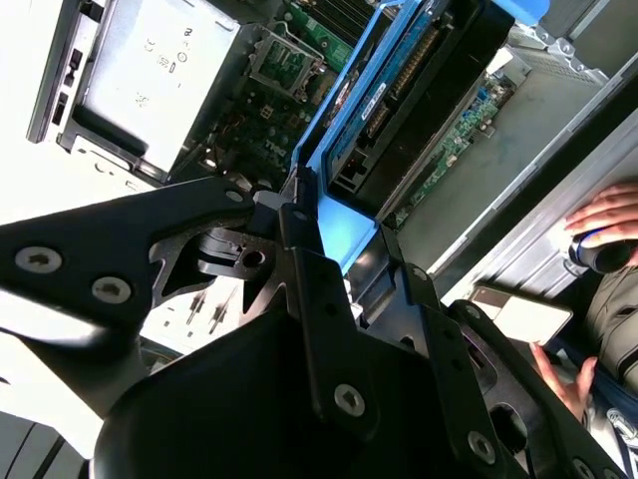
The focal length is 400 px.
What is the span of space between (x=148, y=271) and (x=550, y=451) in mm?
93

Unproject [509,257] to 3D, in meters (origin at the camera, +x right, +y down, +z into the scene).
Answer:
(0.264, 0.028, 0.539)

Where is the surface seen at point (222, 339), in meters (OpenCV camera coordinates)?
(-0.018, 0.019, 0.074)

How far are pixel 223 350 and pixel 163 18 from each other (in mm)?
271

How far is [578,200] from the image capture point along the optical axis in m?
0.494

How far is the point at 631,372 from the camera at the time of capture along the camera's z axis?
0.673m

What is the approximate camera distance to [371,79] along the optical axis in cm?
14.5

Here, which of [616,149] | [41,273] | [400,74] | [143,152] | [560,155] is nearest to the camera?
[41,273]

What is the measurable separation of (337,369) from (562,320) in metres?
0.634

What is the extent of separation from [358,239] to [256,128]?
1.061ft

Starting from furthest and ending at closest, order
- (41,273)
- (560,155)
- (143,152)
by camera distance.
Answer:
(143,152) → (560,155) → (41,273)

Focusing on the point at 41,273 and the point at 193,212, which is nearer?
the point at 41,273

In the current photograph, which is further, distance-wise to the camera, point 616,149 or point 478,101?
point 616,149

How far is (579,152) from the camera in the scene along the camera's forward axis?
287 millimetres

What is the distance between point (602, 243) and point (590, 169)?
9.2 cm

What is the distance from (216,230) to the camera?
0.100 meters

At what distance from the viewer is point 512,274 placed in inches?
21.76

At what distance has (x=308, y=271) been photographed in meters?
0.090

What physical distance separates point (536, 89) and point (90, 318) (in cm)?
44.3

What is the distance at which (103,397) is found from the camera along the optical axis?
6.1 cm

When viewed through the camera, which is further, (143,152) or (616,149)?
(616,149)

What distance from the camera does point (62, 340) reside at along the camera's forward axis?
0.062 metres

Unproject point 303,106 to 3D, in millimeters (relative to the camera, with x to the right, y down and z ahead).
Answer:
(-15, -142, 427)
